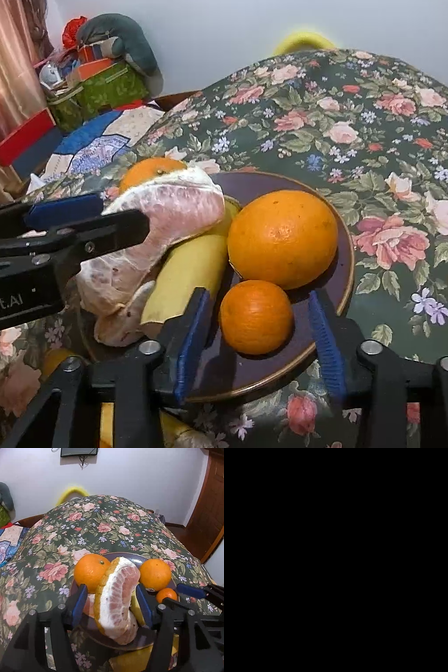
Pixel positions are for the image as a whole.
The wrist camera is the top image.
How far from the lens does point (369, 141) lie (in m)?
0.269

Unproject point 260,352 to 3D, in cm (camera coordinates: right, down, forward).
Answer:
(1.5, 5.9, 11.4)

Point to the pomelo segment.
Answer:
(173, 207)

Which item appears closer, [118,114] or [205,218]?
[205,218]

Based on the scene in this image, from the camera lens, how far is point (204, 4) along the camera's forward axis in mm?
1053

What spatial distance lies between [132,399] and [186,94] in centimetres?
92.5

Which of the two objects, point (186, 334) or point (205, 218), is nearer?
point (186, 334)

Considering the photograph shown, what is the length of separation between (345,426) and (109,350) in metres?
0.136

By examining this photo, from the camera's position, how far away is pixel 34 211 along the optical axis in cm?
14.1

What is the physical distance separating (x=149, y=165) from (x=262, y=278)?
0.123m

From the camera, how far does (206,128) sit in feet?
1.166

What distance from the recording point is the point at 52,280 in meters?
0.076

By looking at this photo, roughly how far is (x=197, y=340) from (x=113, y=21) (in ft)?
5.572

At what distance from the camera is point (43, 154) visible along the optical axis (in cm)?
89.3

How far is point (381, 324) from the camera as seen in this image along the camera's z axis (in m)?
0.124

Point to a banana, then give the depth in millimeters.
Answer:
[187,277], 143 millimeters

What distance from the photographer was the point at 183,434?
9.3 centimetres

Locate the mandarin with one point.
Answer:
[256,316]

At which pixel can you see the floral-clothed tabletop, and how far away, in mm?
(419, 184), 201 mm

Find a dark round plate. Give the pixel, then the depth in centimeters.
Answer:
(342,272), 13.8 centimeters

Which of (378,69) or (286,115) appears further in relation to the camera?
(378,69)

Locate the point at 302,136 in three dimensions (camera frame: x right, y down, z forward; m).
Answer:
(0.088, -0.102, 0.294)
